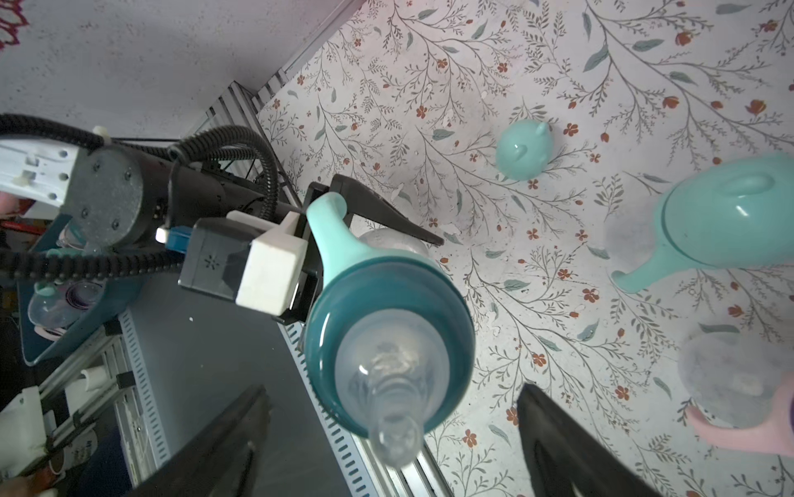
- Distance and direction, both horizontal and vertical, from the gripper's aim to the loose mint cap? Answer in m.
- Roughly 0.154 m right and 0.034 m up.
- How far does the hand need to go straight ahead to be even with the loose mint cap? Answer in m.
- 0.284 m more.
